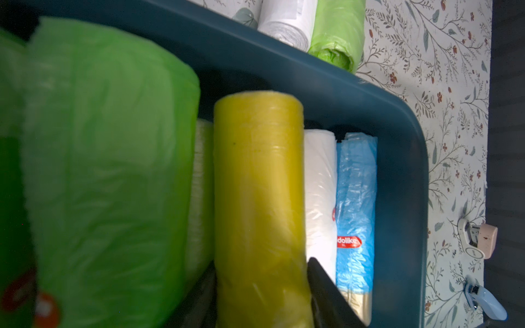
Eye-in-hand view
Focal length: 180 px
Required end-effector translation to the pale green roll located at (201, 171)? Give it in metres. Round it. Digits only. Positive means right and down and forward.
-0.03, -0.04, 0.02
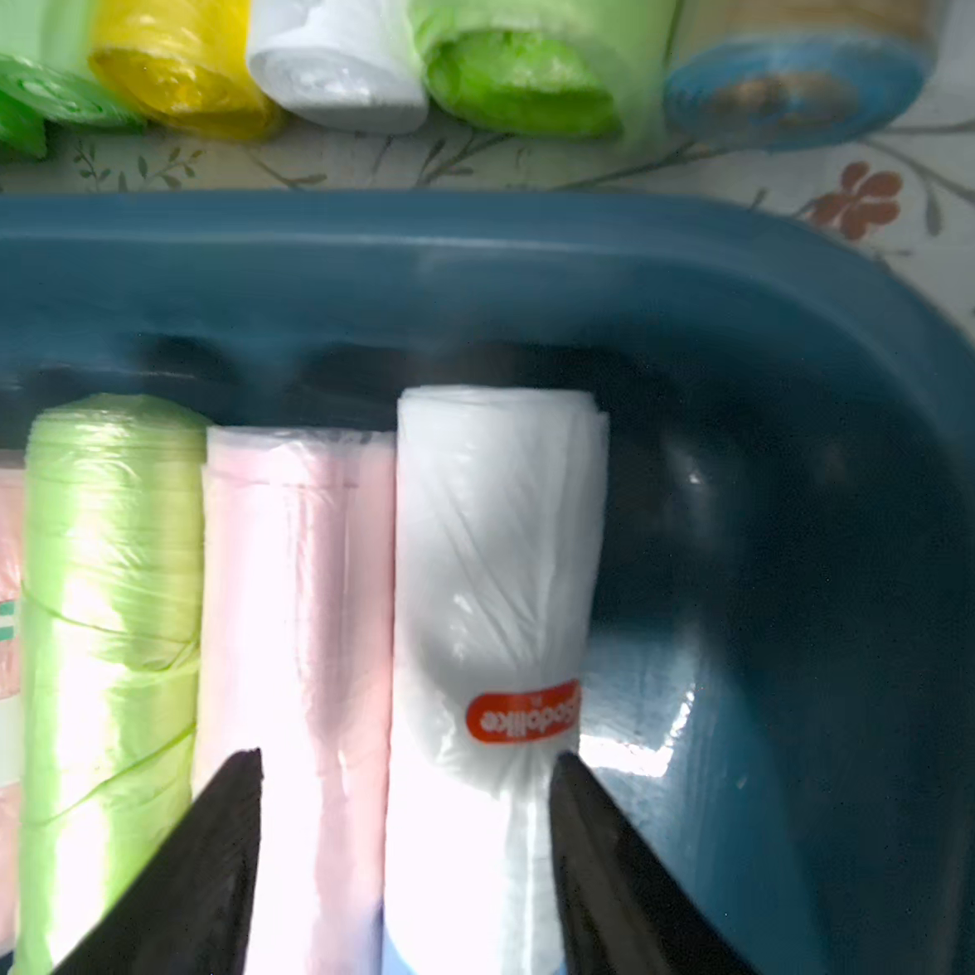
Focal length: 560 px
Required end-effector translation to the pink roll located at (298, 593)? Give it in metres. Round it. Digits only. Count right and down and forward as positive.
-0.03, -0.01, 0.03
